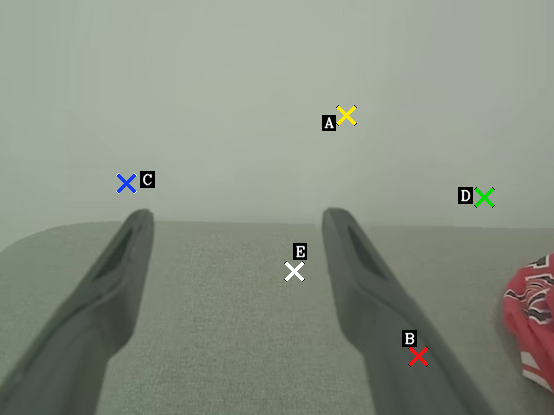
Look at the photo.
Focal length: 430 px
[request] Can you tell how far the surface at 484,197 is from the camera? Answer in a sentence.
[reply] The distance from the camera to the surface at 484,197 is 69.9cm.
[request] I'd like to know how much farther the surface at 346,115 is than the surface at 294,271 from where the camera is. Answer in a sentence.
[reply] The extra depth of the surface at 346,115 over the surface at 294,271 is 23.5cm.
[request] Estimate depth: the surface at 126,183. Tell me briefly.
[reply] The depth of the surface at 126,183 is 67.1cm.
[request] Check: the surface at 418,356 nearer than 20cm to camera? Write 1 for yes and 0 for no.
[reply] 1
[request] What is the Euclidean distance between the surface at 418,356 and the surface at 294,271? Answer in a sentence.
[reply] Measured in 3D, the distance from the surface at 418,356 to the surface at 294,271 is 33.7cm.
